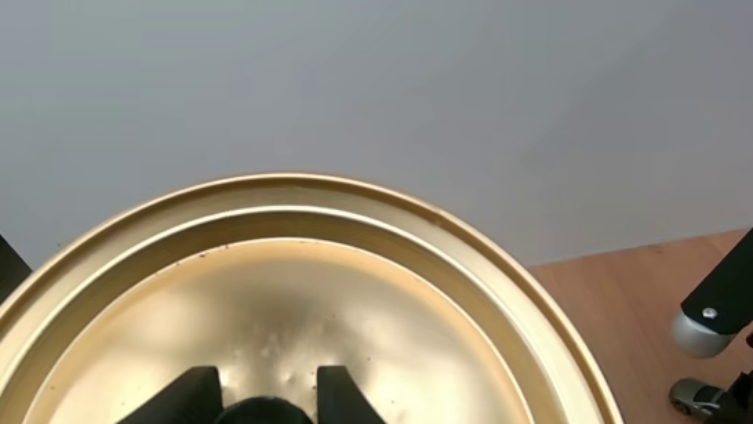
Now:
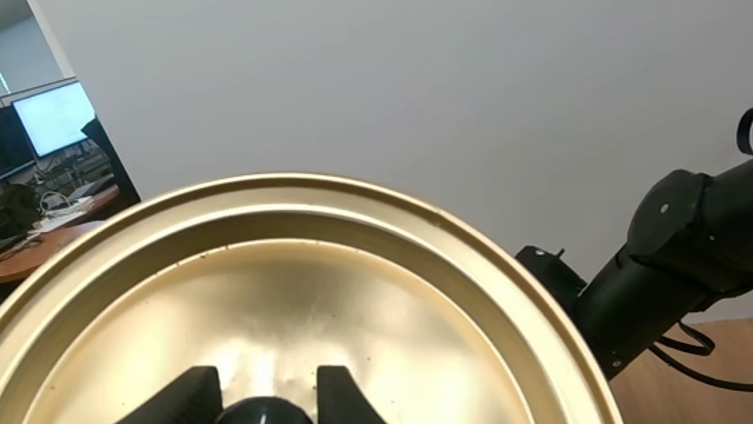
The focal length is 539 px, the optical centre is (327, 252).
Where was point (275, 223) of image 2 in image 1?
moved
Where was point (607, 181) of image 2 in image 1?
[518, 95]
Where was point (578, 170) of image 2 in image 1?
[485, 82]
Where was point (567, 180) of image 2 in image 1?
[472, 94]
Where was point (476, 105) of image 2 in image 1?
out of view
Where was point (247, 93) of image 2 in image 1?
out of view
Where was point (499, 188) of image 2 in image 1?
[392, 107]
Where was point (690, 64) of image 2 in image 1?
out of view
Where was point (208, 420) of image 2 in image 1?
on the gripper
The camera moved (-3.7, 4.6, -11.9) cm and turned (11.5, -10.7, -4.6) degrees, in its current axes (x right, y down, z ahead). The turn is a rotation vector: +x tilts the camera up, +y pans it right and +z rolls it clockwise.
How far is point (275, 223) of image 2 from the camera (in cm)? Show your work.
Same point in image 1: it moved, so can't triangulate
Depth by eye ≈ 16.1 cm
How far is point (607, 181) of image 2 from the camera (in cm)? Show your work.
Same point in image 1: (518, 95)
Lens distortion: small
Without the rotation = (518, 95) rotated by (-11.5, 10.7, 4.6) degrees = (640, 219)
Parallax in y = 219 − 181 = 38 px
Pixels from centre = 219 − 252 = -33 px
Depth = (focal length × move down − pixels from centre × move ahead) / parallax = (539 × 4.6 − (-33) × (-11.9)) / 38 = (2479.4 − 392.7) / 38 = 2086.7 / 38 = 54.9 cm
